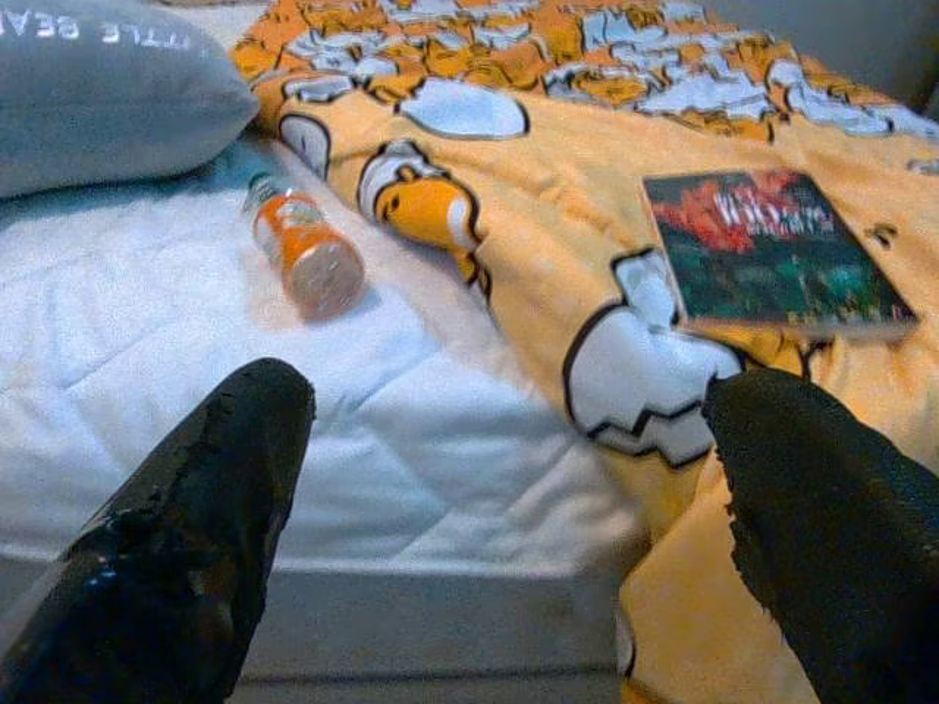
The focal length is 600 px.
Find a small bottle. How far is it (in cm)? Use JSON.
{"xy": [320, 267], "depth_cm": 37.7}
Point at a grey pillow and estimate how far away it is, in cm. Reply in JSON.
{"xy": [119, 91], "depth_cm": 46.3}
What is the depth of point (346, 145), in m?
0.50
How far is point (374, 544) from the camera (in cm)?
37.3
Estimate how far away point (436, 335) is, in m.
0.40
